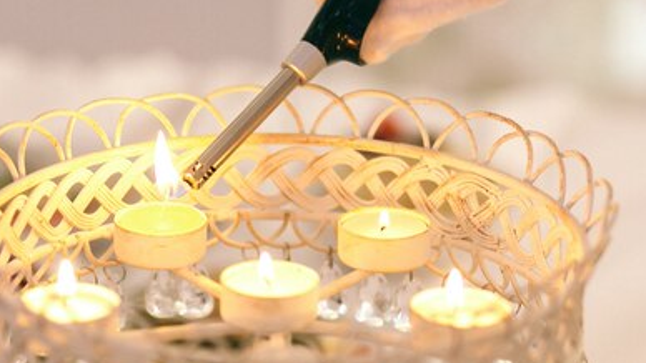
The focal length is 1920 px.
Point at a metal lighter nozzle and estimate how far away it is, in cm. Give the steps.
Location: (257, 112)
Opposite edges: (187, 183), (317, 49)
Size in the image = √((317 - 187)² + (183 - 49)²) = 187 px
Physical size ≈ 7.4 cm
Depth = focal length · physical size / size in the image = 1920 · 7.4 / 187 = 76.0 cm
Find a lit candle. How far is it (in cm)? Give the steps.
Location: (160, 223)
Opposite edges: (155, 268), (162, 134)
Size in the image = √((162 - 155)² + (268 - 134)²) = 134 px
Physical size ≈ 5.4 cm
Depth = focal length · physical size / size in the image = 1920 · 5.4 / 134 = 77.4 cm
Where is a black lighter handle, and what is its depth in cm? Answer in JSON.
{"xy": [353, 9], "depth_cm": 79.6}
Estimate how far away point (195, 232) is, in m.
0.764
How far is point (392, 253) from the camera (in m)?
0.755
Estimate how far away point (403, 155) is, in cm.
79.8
